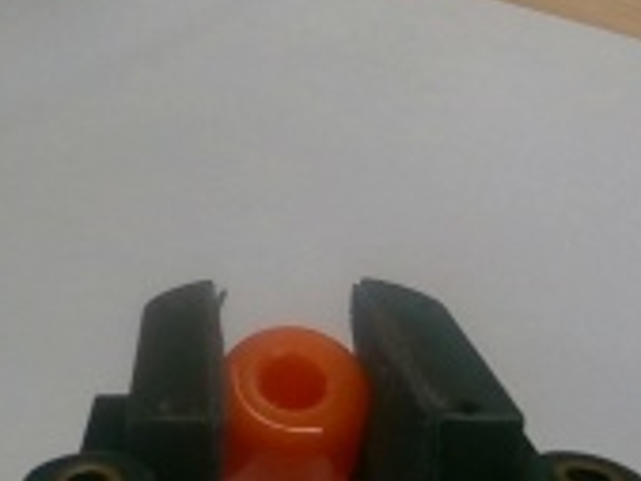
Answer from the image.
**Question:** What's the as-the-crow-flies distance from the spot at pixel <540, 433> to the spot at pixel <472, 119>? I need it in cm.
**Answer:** Taking depth into account, the spot at pixel <540, 433> and the spot at pixel <472, 119> are 14.3 centimetres apart.

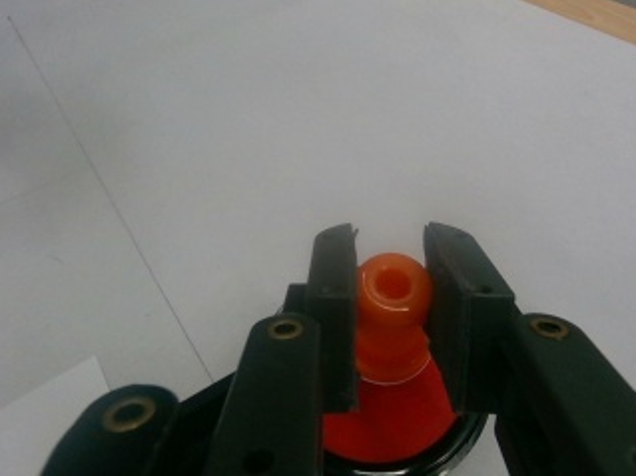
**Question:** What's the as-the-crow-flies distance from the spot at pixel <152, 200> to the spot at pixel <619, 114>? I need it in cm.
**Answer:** Taking depth into account, the spot at pixel <152, 200> and the spot at pixel <619, 114> are 23.0 centimetres apart.

